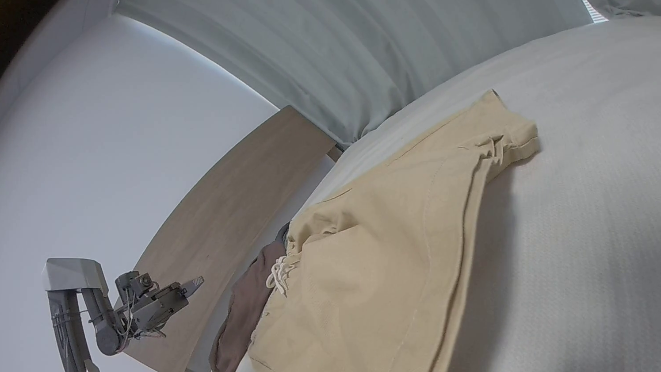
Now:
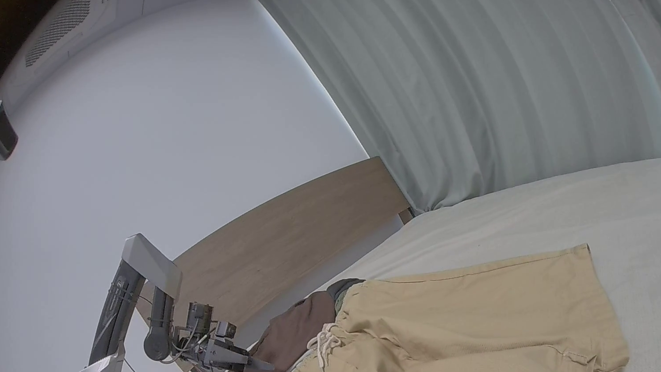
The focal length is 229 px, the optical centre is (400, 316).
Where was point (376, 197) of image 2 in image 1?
[299, 144]
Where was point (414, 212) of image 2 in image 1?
[342, 147]
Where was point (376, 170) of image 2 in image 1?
[291, 118]
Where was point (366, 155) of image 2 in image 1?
[276, 108]
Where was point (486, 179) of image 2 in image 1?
[404, 90]
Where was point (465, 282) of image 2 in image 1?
[391, 165]
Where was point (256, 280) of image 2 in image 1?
[209, 265]
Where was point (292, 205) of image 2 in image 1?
[218, 182]
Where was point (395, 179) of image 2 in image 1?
[313, 121]
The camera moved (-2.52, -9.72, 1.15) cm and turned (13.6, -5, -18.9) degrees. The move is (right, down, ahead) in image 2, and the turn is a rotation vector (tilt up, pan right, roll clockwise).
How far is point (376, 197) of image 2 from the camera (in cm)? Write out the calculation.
Match in image 1: (299, 144)
Lens distortion: too large to triangulate
Depth ≈ 126.0 cm
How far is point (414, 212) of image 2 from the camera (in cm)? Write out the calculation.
Match in image 1: (342, 147)
Lens distortion: too large to triangulate
Depth ≈ 141.2 cm
